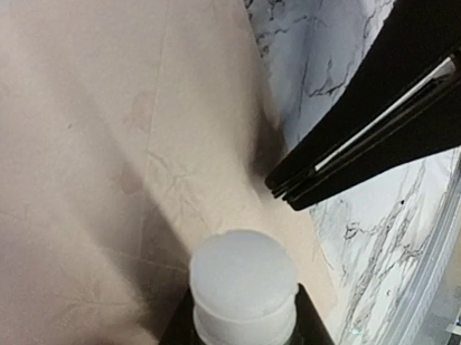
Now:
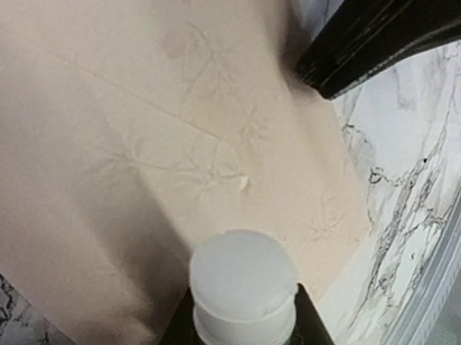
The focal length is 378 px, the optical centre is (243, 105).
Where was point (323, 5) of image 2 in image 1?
[301, 72]
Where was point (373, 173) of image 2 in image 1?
[348, 229]
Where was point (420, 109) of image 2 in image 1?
hidden
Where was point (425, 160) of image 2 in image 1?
[403, 201]
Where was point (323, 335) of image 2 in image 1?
on the gripper
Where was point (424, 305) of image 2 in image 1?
[400, 331]
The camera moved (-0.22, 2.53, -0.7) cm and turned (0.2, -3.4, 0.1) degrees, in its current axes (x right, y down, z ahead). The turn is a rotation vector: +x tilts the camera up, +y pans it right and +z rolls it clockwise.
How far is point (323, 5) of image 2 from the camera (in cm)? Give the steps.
Match in image 1: (301, 72)
Lens distortion: too large to triangulate
Depth ~ 13.0 cm
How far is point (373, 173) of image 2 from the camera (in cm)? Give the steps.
Match in image 1: (348, 229)
Lens distortion: too large to triangulate
Depth ~ 16.3 cm
